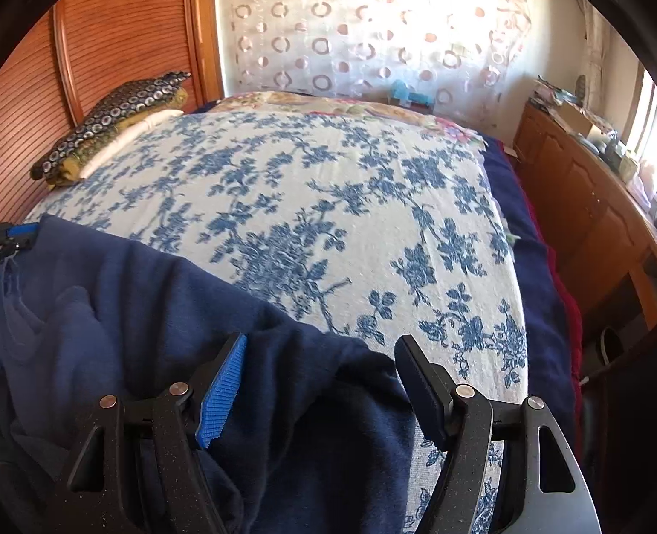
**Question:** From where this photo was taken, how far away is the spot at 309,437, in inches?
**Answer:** 3.9in

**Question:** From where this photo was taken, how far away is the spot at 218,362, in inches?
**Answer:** 3.4in

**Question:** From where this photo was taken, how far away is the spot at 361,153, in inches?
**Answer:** 10.6in

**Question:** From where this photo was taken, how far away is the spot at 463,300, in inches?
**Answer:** 6.1in

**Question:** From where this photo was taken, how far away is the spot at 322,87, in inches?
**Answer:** 67.6in

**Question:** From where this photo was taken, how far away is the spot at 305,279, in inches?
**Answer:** 6.4in

